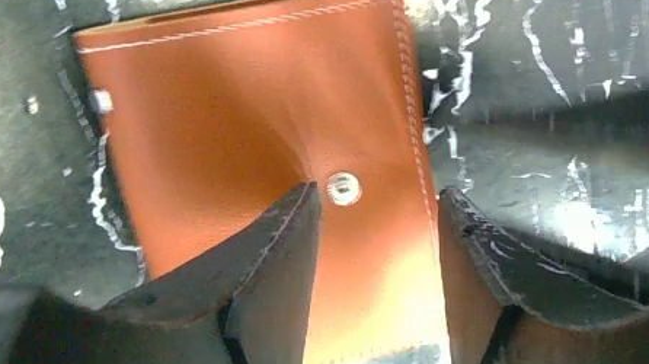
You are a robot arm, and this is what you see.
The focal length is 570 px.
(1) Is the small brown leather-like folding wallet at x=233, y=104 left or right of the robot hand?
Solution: Left for the small brown leather-like folding wallet at x=233, y=104.
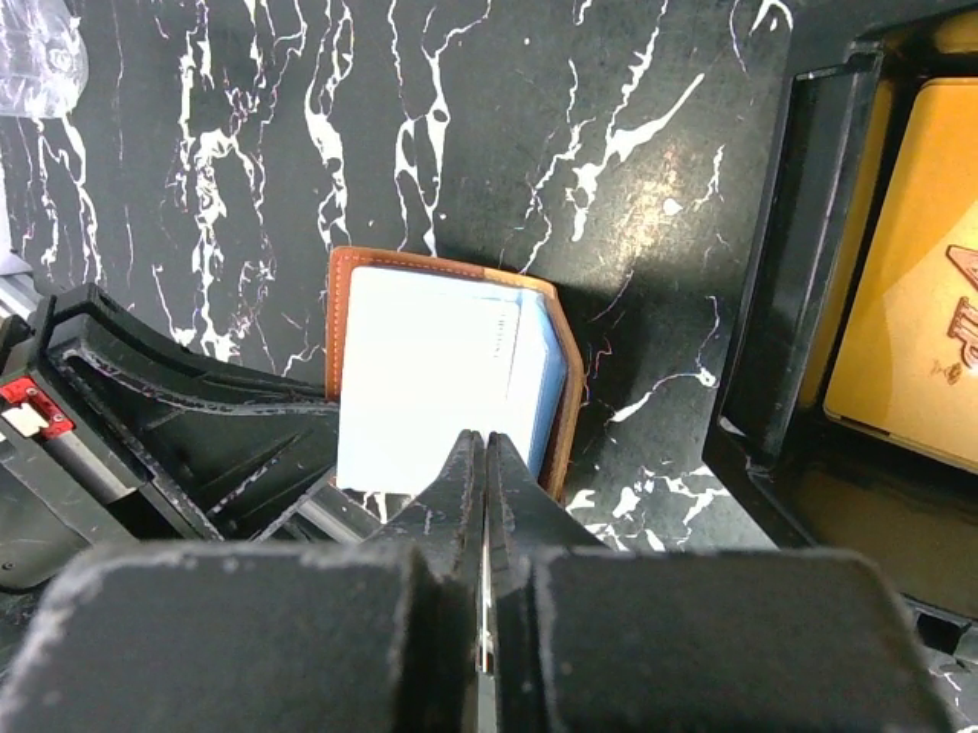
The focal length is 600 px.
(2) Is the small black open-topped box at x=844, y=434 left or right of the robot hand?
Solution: Right for the small black open-topped box at x=844, y=434.
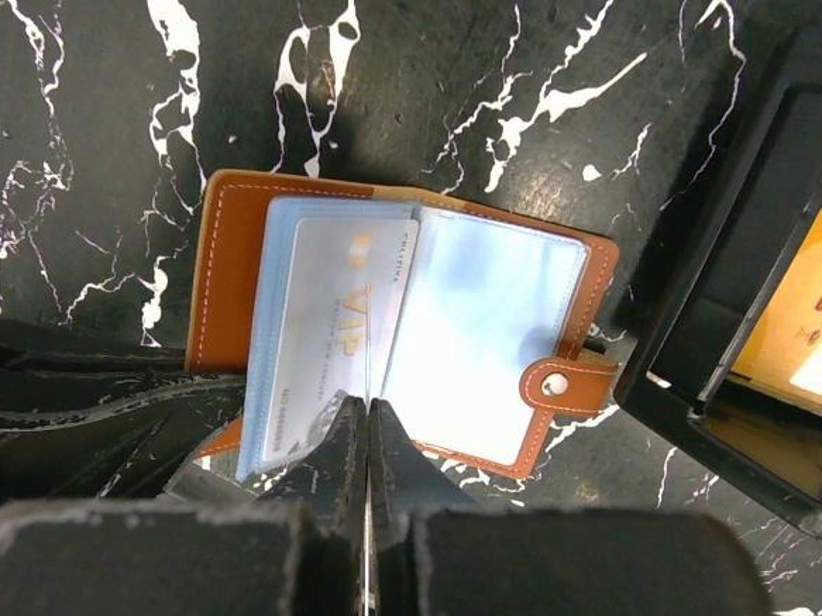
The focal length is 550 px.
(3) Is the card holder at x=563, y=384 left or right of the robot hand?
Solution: Right for the card holder at x=563, y=384.
